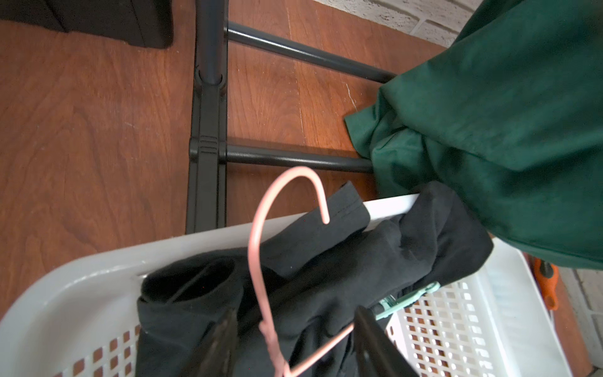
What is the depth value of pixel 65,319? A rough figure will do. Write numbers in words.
ten centimetres

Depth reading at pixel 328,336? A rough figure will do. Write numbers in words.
fifteen centimetres

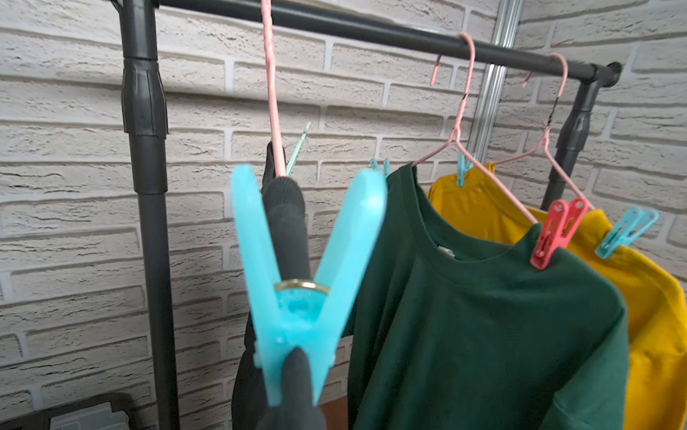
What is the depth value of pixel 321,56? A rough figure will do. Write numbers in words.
sixty-one centimetres

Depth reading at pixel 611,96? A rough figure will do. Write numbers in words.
seventy centimetres

